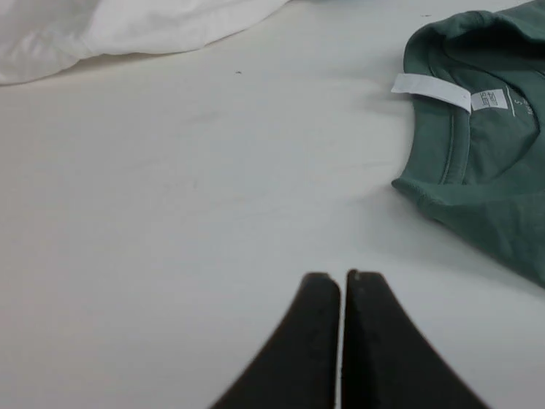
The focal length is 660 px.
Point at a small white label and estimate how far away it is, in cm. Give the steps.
Position in the image: (418, 85)
Edge pixels: (396, 80), (470, 99)
Size in pixels = sqrt((470 - 396)**2 + (99 - 80)**2) = 76 px
Real size ~ 4.5 cm
Distance = focal length * real size / size in pixels = 660 * 4.5 / 76 = 39.1 cm
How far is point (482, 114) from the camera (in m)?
0.35
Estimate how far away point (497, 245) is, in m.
0.29
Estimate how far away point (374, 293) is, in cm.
10.5
